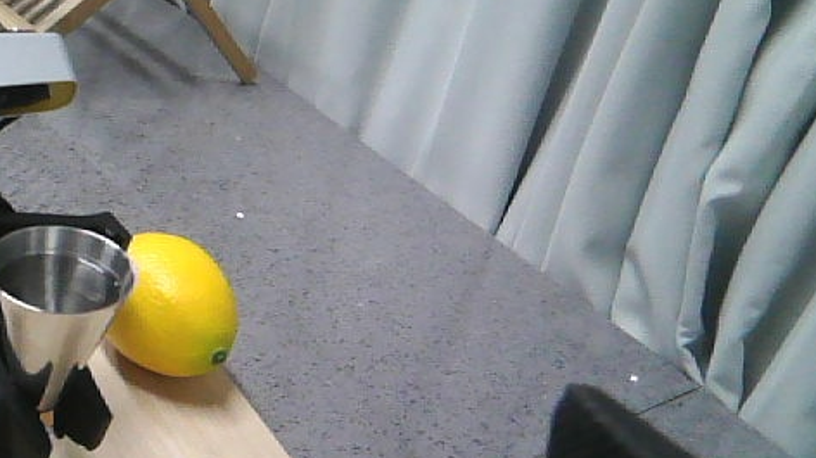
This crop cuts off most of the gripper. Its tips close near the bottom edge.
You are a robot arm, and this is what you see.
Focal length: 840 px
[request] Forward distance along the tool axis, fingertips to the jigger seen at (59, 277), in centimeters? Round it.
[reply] 16 centimeters
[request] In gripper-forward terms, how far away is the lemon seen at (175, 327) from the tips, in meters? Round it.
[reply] 0.26 meters
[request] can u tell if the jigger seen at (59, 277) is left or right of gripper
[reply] Left
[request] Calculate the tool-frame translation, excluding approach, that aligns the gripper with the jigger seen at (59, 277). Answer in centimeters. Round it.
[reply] Left: 8 centimeters, down: 5 centimeters
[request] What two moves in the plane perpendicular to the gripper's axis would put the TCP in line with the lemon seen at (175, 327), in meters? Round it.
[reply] Left: 0.05 meters, down: 0.12 meters
